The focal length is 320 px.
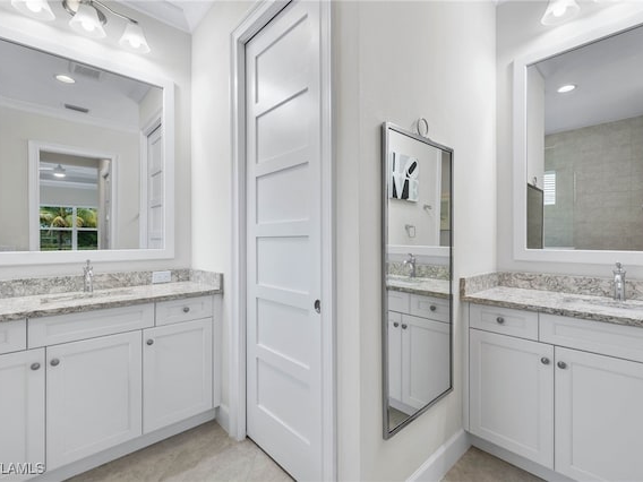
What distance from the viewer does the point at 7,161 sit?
6.16ft

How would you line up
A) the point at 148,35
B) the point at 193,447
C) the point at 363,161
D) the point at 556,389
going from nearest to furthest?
1. the point at 363,161
2. the point at 556,389
3. the point at 193,447
4. the point at 148,35

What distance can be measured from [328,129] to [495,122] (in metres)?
1.44

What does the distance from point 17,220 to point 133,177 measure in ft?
2.20

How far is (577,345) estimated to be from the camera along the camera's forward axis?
1.50m

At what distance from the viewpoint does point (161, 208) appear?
7.90 feet

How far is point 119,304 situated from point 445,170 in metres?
1.91

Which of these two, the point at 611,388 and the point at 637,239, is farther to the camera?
the point at 637,239

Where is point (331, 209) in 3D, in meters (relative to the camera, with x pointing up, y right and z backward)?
(0.13, 0.04, -1.37)

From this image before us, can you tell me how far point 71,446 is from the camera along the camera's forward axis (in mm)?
1639

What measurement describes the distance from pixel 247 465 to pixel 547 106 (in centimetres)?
278

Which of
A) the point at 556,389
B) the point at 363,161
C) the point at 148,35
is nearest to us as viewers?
the point at 363,161

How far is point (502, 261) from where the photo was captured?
2.18 metres

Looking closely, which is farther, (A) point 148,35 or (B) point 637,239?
(A) point 148,35

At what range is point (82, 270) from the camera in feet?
6.89

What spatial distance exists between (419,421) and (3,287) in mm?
2341

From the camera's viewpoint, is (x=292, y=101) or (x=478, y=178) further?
(x=478, y=178)

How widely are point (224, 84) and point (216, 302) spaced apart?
1439mm

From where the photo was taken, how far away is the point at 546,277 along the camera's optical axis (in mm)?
1989

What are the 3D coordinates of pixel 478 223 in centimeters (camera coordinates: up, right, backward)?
(11, 98, -200)

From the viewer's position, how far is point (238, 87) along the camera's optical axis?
1.99 metres

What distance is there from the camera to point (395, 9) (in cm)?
144

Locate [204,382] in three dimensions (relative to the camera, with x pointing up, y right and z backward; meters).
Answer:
(-0.92, -0.76, -2.12)
